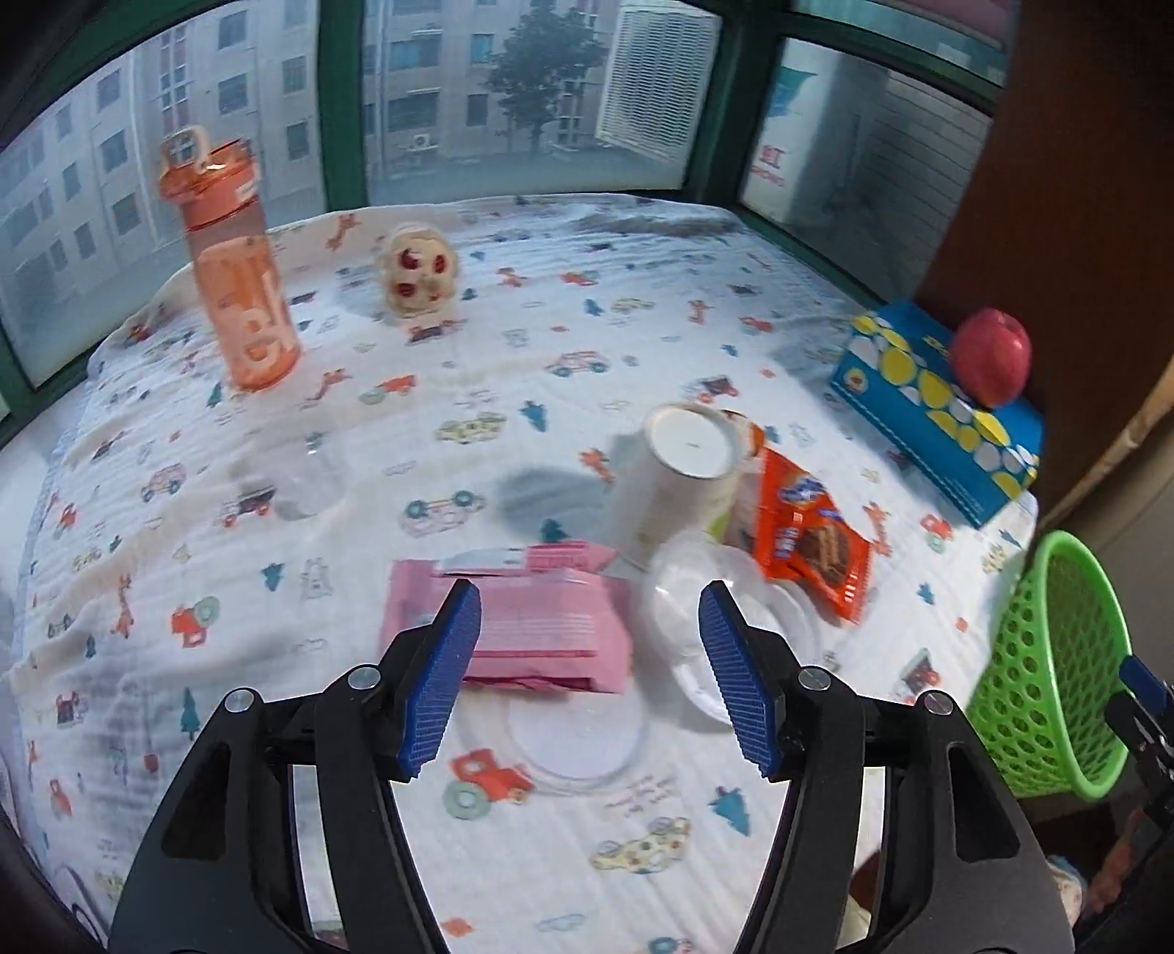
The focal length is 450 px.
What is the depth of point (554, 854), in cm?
15.7
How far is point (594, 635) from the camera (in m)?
0.197
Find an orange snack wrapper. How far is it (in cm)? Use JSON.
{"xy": [805, 538], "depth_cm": 24.9}
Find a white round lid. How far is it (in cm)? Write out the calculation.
Location: (690, 442)
Endpoints: (649, 422), (733, 464)
Size in pixels = √((733 - 649)² + (464 - 422)²) = 94 px
Physical size ≈ 4.7 cm
Depth = focal length · physical size / size in pixels = 450 · 4.7 / 94 = 22.5 cm
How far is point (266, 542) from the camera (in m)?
0.235
